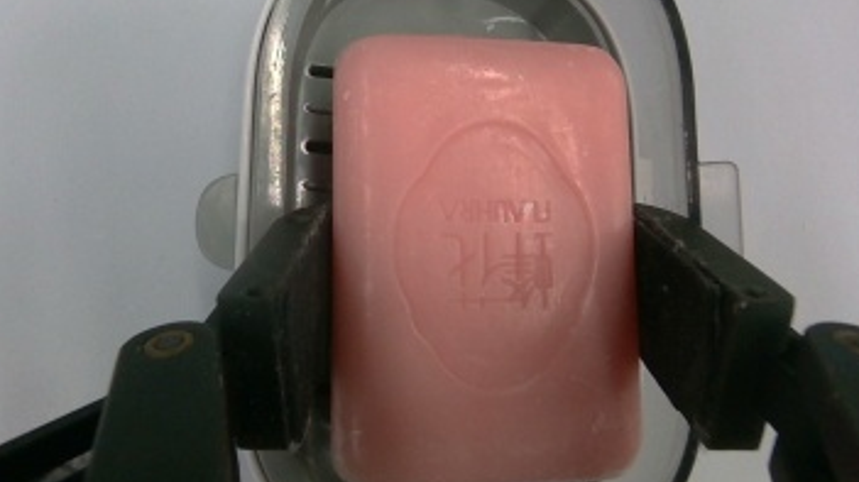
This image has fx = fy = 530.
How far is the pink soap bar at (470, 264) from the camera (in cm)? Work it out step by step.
Real size ~ 4.6 cm
Edges: (334, 264), (632, 264)
Size in pixels = 632 - 334 = 298 px
Depth = focal length * real size / size in pixels = 530 * 4.6 / 298 = 8.2 cm
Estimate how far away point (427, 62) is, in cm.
8.2
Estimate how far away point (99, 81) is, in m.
0.146
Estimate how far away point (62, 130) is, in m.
0.143
